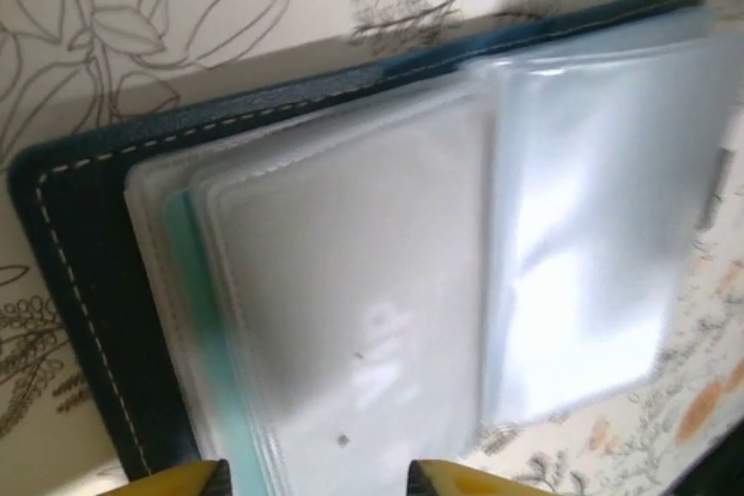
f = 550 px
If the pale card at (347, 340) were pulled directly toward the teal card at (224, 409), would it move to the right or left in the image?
Left.
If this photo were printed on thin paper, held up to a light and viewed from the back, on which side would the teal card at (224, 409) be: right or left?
Right.
